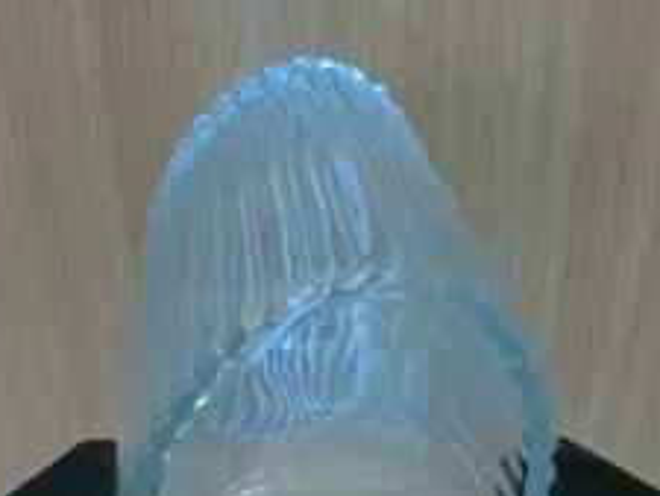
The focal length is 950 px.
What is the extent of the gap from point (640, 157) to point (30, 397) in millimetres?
113

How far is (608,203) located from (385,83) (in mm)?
44

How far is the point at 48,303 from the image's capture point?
16.1cm

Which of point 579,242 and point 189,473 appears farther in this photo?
point 579,242

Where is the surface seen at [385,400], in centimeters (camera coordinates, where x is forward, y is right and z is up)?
(10.0, 0.6, -1.6)

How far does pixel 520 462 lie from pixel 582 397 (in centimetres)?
7.8

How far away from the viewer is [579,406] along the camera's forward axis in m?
0.176

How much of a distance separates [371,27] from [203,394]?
3.13 inches

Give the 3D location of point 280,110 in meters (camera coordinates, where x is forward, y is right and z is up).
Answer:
(0.151, -0.008, 0.021)

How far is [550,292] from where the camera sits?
0.170m

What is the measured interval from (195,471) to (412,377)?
0.025m

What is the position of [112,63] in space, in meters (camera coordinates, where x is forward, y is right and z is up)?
(0.153, -0.035, 0.030)

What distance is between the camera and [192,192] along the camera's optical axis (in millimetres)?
150

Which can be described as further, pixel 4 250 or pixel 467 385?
pixel 4 250

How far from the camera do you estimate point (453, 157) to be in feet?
0.532

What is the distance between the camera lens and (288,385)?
0.324 ft

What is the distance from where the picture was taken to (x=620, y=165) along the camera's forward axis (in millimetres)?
166

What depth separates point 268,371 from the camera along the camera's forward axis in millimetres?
99

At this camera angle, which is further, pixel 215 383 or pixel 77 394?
pixel 77 394

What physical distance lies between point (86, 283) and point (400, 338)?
7.6cm

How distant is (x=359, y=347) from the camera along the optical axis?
0.332ft
